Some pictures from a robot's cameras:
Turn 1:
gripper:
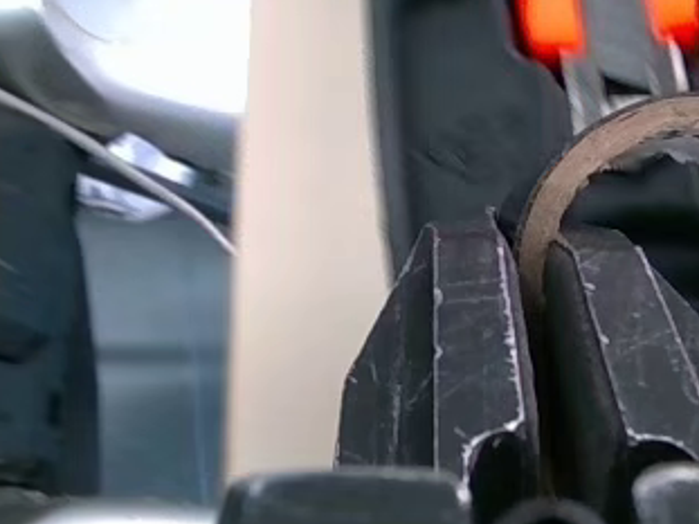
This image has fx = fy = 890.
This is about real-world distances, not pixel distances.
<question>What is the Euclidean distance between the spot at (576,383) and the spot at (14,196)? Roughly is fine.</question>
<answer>The distance is about 12 inches.</answer>
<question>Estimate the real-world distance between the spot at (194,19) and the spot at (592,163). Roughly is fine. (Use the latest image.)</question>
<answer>I get 12 inches.</answer>
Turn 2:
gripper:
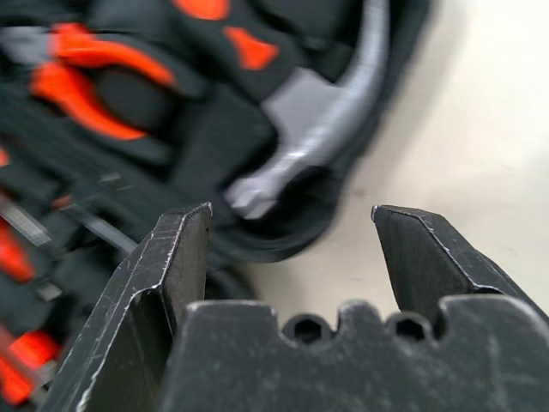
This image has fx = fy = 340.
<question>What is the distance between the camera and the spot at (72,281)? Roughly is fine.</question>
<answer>The depth is 7 inches.</answer>
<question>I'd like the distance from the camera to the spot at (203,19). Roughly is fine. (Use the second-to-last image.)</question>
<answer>15 inches from the camera.</answer>
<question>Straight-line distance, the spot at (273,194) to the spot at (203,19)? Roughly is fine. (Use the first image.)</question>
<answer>About 9 inches.</answer>
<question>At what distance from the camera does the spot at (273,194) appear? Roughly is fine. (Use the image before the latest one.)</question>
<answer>The spot at (273,194) sits about 6 inches away.</answer>
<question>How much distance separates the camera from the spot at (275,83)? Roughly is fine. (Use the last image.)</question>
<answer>It's about 6 inches away.</answer>
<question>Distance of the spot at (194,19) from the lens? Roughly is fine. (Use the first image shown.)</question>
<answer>Maybe 15 inches.</answer>
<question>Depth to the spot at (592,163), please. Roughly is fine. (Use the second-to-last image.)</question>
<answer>4 inches.</answer>
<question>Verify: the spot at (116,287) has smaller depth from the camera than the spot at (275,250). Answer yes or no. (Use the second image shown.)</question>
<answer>Yes.</answer>
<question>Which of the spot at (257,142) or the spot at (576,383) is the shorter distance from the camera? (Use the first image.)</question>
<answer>The spot at (576,383) is closer.</answer>
